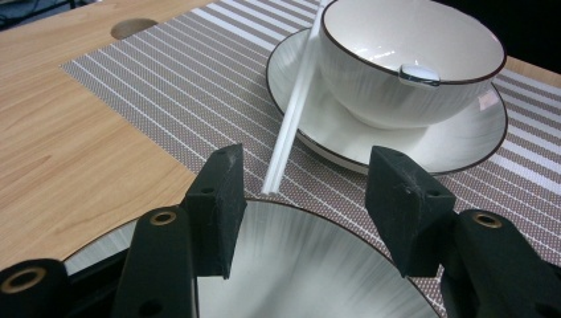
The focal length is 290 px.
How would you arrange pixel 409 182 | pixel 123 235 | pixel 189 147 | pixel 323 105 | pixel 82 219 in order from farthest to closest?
pixel 323 105 → pixel 189 147 → pixel 82 219 → pixel 123 235 → pixel 409 182

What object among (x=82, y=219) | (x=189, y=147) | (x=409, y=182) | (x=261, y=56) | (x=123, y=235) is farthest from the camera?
(x=261, y=56)

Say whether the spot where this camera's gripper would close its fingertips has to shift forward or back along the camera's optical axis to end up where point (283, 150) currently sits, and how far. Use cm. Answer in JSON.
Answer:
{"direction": "forward", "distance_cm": 4.8}

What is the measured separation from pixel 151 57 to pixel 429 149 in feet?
0.838

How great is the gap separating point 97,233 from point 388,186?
0.161 m

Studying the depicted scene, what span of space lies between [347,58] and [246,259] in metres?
0.121

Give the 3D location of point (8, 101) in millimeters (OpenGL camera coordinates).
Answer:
(-214, 46, -225)

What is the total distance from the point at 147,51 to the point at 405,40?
9.23 inches

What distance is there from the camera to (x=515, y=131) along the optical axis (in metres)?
0.239

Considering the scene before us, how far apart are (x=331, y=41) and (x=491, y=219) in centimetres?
13.4

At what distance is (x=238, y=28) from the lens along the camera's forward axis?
316 millimetres

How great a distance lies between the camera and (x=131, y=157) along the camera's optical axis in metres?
0.198

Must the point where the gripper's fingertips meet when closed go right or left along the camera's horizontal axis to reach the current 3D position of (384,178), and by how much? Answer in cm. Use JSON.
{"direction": "right", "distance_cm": 2.2}

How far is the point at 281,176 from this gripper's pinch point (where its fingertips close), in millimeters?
39

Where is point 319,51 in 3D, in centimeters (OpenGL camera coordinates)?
(2.6, 7.3, -19.3)

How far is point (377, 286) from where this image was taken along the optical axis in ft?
0.407

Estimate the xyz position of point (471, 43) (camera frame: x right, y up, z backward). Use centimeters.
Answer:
(13.3, 8.1, -19.8)

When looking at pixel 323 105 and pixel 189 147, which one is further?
pixel 323 105

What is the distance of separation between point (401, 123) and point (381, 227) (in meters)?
0.111

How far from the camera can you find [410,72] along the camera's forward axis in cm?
12.5

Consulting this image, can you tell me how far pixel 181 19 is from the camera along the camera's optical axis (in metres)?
0.322

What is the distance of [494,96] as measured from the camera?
0.215 metres

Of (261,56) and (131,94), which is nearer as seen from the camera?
(131,94)

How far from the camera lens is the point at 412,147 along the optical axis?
20.7 centimetres

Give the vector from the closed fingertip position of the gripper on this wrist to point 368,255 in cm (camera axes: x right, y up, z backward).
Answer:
(2.9, -3.5, -1.3)

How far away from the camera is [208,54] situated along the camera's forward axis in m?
0.281

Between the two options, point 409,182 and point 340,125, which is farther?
point 340,125
